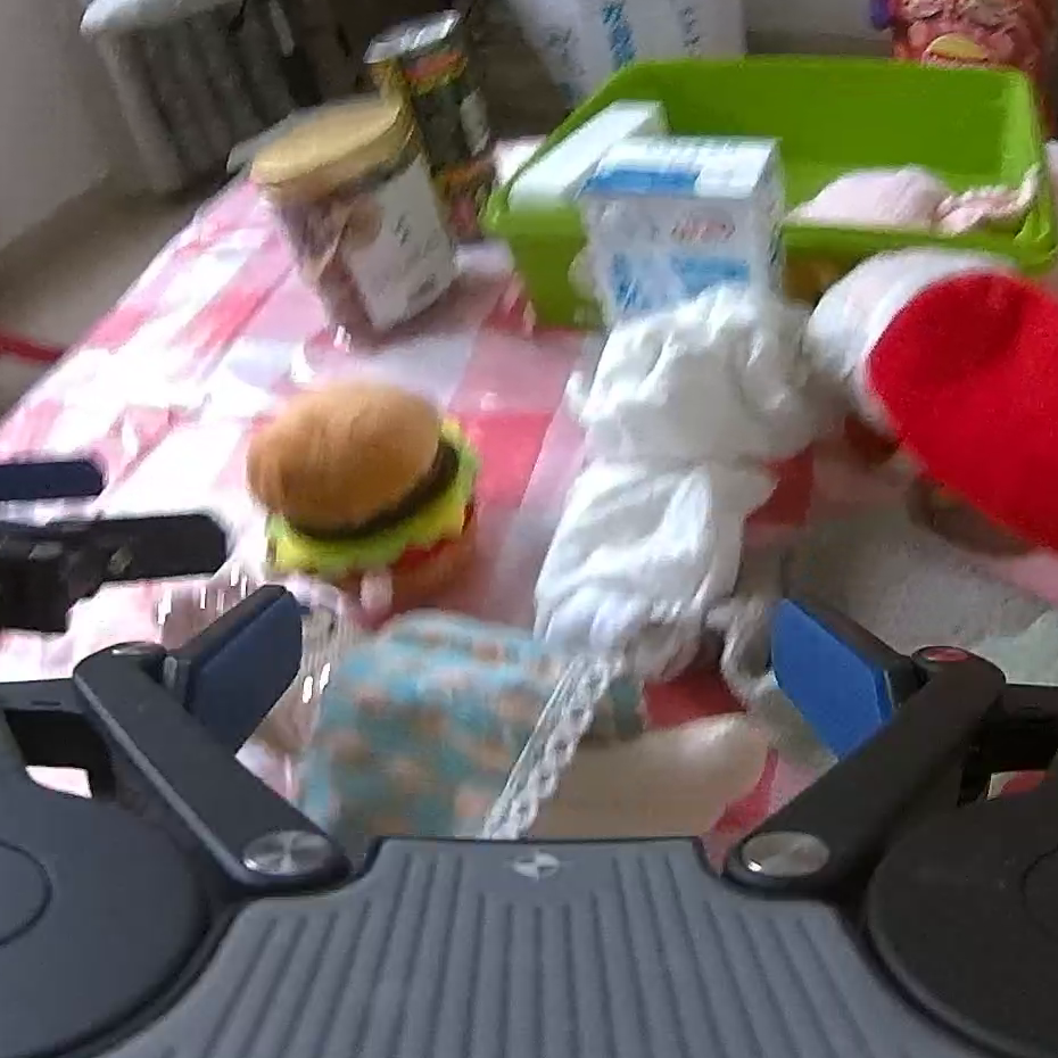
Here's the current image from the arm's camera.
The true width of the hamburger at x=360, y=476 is 7.8 cm.
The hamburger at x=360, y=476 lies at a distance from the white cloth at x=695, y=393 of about 10.8 cm.
